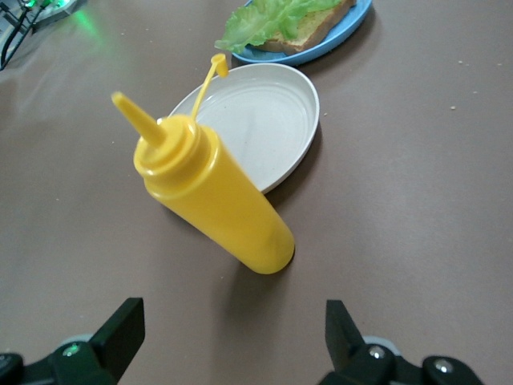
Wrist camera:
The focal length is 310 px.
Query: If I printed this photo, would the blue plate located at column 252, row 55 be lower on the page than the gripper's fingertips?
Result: no
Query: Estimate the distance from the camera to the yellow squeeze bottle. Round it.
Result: 14 centimetres
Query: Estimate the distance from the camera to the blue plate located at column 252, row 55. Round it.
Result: 41 centimetres
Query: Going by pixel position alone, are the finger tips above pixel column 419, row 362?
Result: yes
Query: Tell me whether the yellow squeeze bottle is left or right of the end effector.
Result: left
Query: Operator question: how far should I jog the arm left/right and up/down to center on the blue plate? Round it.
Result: right by 0 centimetres / up by 21 centimetres
